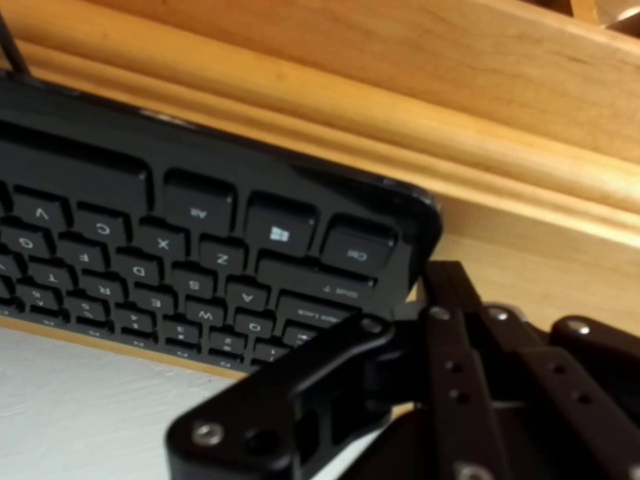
depth diff the black keyboard at pixel (199, 253) - point (411, 225)	0.028 meters
range to point (350, 175)	0.138 meters
closer: point (469, 307) or point (183, 329)	Point (469, 307)
closer to camera (point (237, 117) vs point (317, 62))	Point (237, 117)
point (213, 102) range from camera	0.144 meters
estimated 3D distance, the black keyboard at pixel (199, 253) to point (183, 329)	0.049 meters
distance between point (213, 102) and point (469, 307)	0.093 meters
3D distance between point (237, 117) and point (350, 175)	0.038 meters
